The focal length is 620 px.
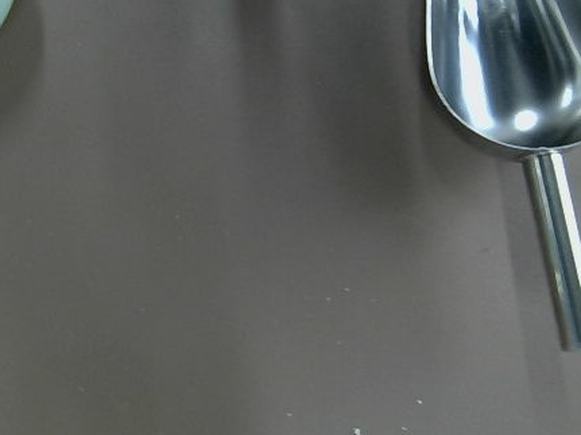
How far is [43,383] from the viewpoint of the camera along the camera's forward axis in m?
0.339

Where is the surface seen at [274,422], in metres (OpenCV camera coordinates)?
(-0.009, 0.110, 0.341)

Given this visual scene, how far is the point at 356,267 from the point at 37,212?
0.182 metres

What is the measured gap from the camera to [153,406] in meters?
0.340

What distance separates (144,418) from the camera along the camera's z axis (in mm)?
339

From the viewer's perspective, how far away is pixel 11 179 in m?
0.346

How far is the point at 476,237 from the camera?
1.155ft

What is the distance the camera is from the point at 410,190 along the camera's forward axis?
1.158ft

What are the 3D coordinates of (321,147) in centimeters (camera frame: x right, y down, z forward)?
(1.8, -4.0, 35.3)

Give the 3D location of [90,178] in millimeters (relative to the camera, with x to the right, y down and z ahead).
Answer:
(-113, -22, 348)

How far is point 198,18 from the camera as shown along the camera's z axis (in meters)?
0.356

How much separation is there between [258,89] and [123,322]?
151 millimetres

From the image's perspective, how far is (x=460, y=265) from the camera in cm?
35.1

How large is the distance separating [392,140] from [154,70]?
5.61 inches

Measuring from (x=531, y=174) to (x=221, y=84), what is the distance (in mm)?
173

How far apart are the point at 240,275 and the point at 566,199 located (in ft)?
0.560

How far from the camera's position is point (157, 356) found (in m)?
0.342

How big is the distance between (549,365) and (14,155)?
0.319 meters
